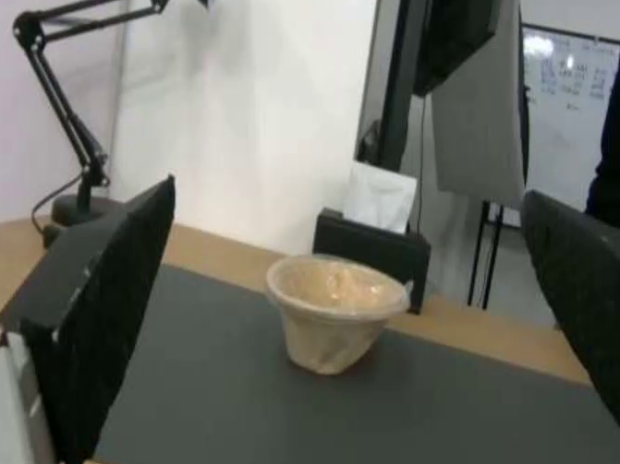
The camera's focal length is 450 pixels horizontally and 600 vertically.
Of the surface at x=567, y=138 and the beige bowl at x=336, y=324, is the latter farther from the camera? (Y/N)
N

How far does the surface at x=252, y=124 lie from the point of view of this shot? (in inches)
37.1 in

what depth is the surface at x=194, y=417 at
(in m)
0.366 m

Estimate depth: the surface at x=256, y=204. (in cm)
95.2 cm

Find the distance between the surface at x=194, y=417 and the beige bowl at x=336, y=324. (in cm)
14.4 cm

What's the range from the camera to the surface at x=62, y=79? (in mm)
928 mm

